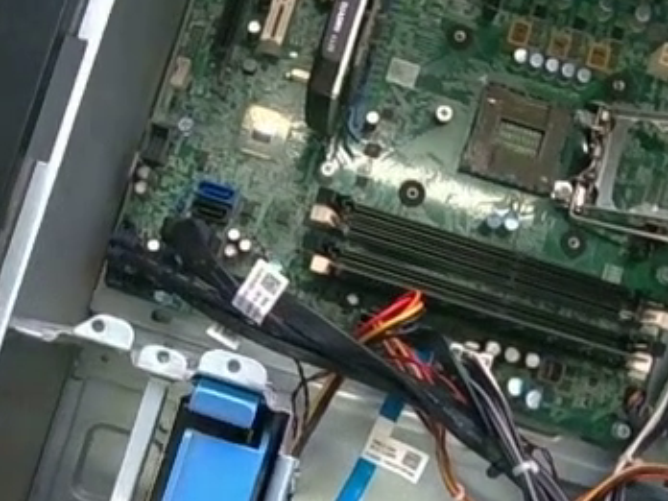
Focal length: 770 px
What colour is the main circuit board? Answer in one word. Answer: Green
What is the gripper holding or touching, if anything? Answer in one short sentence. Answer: No gripper is visible in the photo, and nothing is seen being held or touched.
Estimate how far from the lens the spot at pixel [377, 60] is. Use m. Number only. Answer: 0.353
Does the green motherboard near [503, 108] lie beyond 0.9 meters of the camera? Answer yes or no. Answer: no
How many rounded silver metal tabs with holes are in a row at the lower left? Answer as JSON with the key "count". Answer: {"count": 3}
